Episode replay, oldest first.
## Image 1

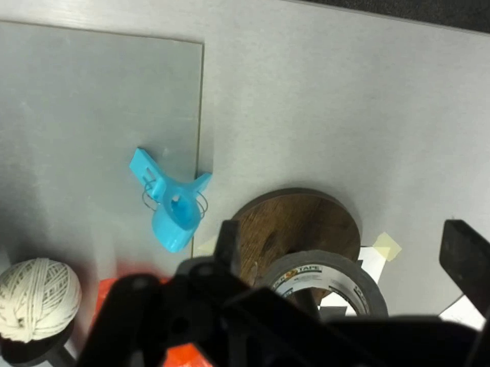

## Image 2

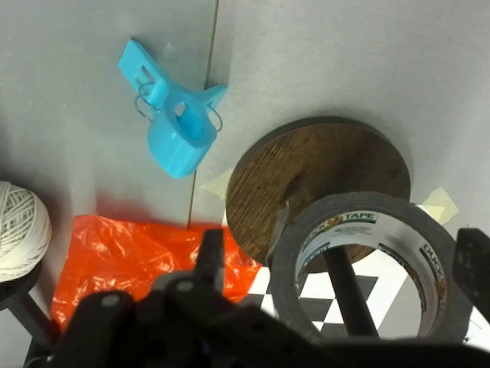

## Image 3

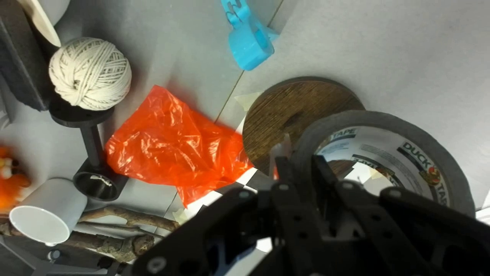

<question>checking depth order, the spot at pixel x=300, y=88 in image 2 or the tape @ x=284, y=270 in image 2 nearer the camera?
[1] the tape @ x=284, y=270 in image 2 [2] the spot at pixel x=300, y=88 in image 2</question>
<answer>1</answer>
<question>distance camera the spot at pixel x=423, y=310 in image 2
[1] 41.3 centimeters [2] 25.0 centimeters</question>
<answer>2</answer>
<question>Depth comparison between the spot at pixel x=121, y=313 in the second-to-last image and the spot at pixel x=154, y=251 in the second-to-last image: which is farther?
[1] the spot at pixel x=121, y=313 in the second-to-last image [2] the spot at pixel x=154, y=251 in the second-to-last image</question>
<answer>2</answer>
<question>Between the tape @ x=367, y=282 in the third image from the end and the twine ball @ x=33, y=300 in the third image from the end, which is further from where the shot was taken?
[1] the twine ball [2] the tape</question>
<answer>1</answer>
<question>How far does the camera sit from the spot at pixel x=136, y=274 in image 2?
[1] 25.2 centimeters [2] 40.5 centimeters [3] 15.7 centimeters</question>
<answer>2</answer>
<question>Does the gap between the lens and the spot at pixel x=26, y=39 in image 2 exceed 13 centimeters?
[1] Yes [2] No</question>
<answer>1</answer>
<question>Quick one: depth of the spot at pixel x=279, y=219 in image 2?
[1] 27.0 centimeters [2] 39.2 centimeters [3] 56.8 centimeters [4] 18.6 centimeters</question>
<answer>2</answer>
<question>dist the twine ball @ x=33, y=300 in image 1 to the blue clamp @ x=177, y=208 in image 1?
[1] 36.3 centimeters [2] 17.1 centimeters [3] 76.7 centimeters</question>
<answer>2</answer>
